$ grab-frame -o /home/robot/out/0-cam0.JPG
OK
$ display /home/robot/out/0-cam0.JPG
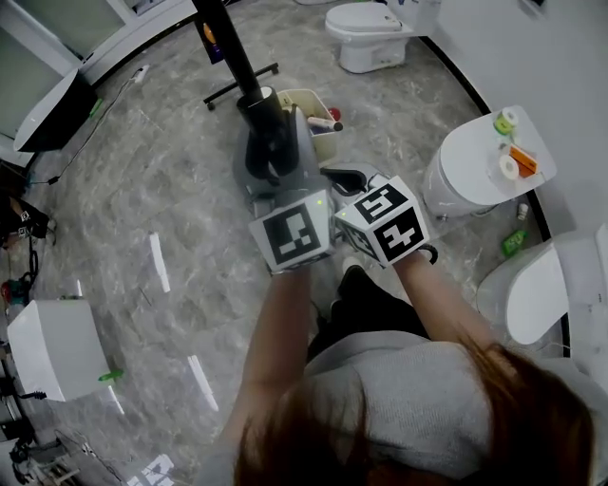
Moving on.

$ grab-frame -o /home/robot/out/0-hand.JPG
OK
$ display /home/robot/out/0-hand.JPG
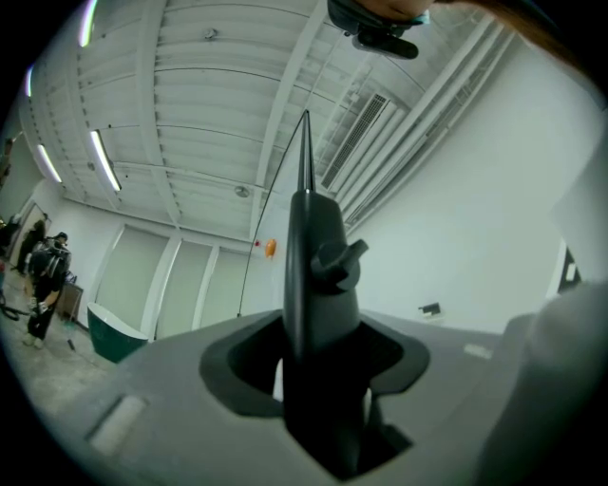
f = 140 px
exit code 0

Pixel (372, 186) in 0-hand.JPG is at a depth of 5.0 feet.
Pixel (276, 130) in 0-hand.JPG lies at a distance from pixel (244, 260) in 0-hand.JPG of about 7.7 feet.
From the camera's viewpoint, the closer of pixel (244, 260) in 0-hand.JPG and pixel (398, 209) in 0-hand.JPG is pixel (398, 209) in 0-hand.JPG.
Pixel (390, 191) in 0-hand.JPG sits 5.1 feet from the camera.
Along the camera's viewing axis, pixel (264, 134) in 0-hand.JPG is 4.2 feet out.
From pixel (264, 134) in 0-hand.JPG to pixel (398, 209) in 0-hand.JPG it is 5.6 feet.
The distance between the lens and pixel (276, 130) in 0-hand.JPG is 3.8 feet.
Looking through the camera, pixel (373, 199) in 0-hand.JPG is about 5.9 feet away.
